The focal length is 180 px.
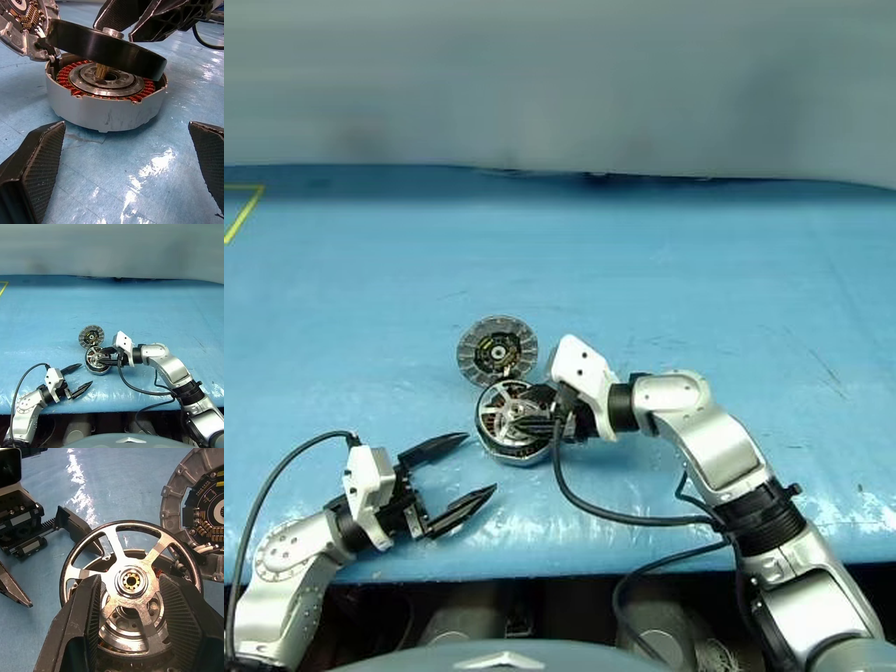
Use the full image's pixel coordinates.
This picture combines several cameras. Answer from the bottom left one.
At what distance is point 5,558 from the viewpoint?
8.57 inches

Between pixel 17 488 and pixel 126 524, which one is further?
pixel 17 488

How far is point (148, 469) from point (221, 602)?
0.24m

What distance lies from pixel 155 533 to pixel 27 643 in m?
0.14

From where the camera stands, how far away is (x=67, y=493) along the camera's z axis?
0.963 ft

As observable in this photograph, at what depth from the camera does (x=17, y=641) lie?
0.16 metres

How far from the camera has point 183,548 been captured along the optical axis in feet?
0.42

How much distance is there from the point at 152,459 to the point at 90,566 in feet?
0.91

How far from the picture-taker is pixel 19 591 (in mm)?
147

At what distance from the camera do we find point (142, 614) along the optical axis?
10.3 cm

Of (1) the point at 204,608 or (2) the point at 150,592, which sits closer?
(1) the point at 204,608

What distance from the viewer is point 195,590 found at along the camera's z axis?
0.08 metres

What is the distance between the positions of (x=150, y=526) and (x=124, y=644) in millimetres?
79

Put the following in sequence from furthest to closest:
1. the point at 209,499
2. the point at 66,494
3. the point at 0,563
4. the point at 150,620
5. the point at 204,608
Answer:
the point at 66,494 → the point at 0,563 → the point at 209,499 → the point at 150,620 → the point at 204,608

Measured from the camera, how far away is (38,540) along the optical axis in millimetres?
208

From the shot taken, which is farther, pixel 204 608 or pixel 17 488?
pixel 17 488

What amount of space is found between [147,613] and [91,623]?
0.150ft

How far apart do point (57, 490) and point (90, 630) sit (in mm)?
289

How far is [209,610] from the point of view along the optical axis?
0.225ft

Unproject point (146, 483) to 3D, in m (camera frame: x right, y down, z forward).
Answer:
(0.053, -0.118, 0.282)

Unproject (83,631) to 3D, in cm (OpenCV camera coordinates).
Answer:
(-1.0, 2.4, 6.2)

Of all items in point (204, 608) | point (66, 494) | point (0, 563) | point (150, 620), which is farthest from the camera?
point (66, 494)

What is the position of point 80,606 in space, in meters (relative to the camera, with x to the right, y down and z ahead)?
(-0.012, 0.018, 0.071)
